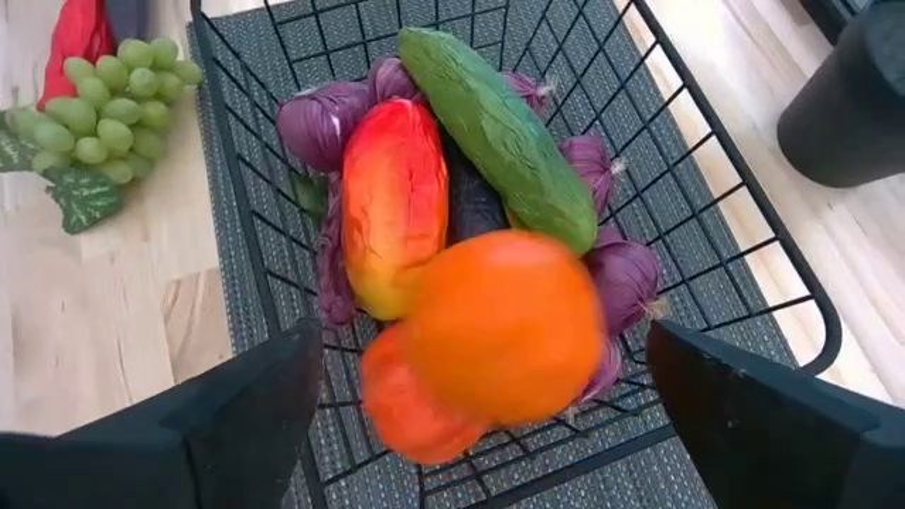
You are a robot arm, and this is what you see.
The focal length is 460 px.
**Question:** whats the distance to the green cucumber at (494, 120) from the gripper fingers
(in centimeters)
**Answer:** My estimate: 14.2 cm.

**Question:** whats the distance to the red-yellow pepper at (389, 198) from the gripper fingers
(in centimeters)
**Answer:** My estimate: 13.7 cm.

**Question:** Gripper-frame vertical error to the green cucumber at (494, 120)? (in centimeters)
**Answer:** Shift 4.0 cm up.

